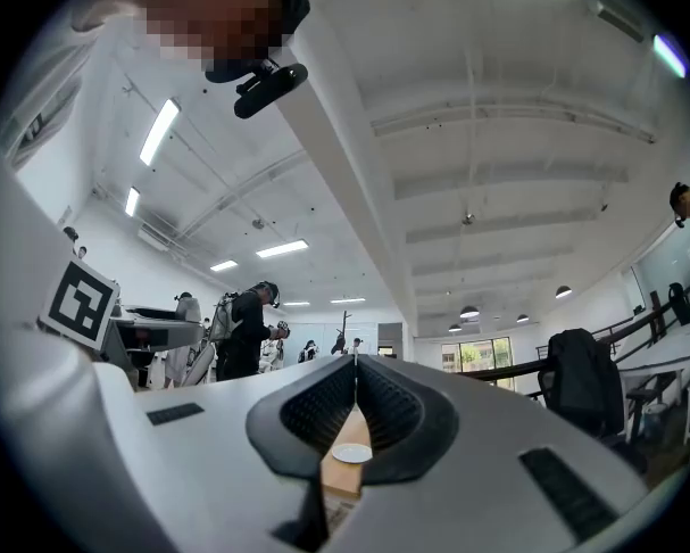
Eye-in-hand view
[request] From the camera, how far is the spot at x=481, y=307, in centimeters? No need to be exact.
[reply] Depth: 620 centimeters.
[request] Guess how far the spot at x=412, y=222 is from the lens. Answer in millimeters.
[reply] The spot at x=412, y=222 sits about 3364 millimeters away.
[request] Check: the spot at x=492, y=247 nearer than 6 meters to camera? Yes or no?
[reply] yes
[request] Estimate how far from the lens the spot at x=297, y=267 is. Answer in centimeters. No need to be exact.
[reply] The camera is 553 centimeters from the spot at x=297, y=267.
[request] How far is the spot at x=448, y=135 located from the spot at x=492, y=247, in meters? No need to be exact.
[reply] Roughly 3.36 meters.
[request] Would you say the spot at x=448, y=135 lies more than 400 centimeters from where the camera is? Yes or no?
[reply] no
